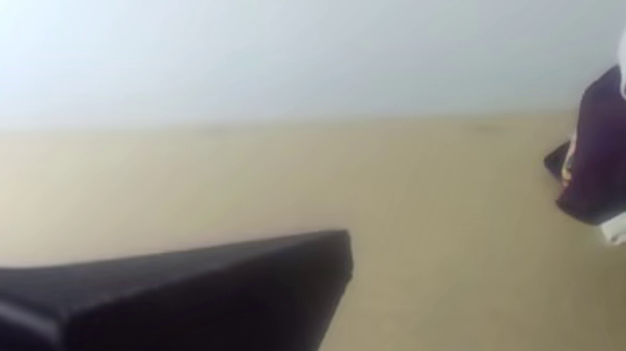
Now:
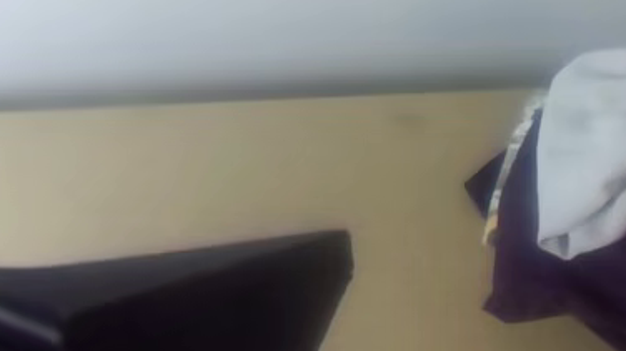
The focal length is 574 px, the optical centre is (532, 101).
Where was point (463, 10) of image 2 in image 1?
[544, 52]
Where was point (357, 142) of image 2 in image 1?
[426, 146]
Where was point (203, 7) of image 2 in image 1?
[283, 45]
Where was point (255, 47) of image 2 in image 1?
[331, 93]
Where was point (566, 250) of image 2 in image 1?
out of view
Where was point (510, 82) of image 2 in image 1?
hidden
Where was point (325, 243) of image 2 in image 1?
on the gripper
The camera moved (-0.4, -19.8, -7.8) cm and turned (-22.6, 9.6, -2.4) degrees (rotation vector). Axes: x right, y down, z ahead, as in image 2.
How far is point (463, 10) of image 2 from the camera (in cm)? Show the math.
Match in image 1: (544, 52)
Lens distortion: small
Without the rotation = (544, 52) rotated by (22.6, -9.6, 2.4) degrees = (449, -202)
Shift in y = -202 - 10 = -212 px
Pixels from centre = -202 - 101 = -303 px
Depth = (focal length × move down - pixels from centre × move ahead) / shift = (574 × (-19.8) - (-303) × (-7.8)) / (-212) = (-11365.2 - 2363.4) / (-212) = -13728.6 / (-212) = 64.8 cm
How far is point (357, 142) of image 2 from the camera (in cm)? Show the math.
Match in image 1: (426, 146)
Lens distortion: too large to triangulate
Estimated depth ≈ 53.6 cm
